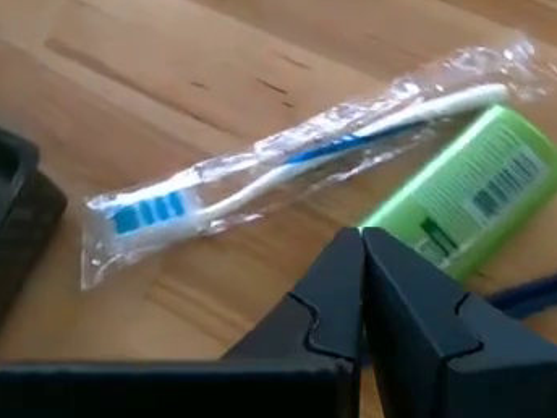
the toothbrush @ <162, 217> distance (gripper tips) (m) = 0.11
side shift to align with the small green plastic Pert bottle (m; positive means right) = +0.04
remaining stroke from fingertips to the small green plastic Pert bottle (m) = 0.06
